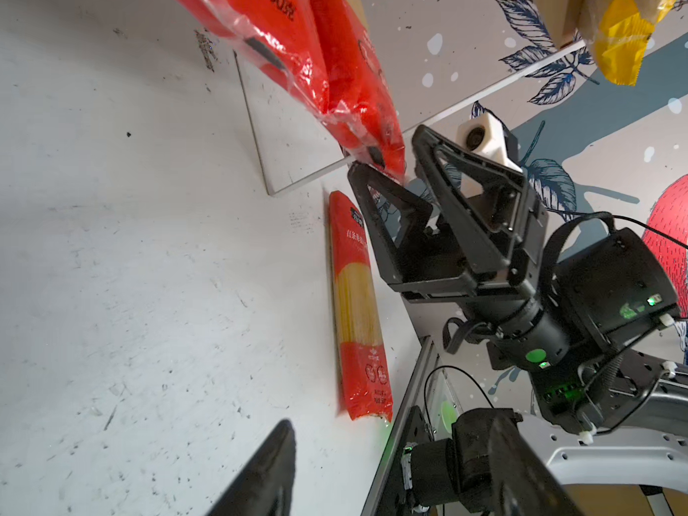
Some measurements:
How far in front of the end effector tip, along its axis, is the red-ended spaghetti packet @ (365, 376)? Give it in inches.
8.3 inches
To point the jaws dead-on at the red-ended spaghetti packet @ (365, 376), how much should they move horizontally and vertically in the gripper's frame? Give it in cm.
Left by 2.6 centimetres, down by 20.7 centimetres
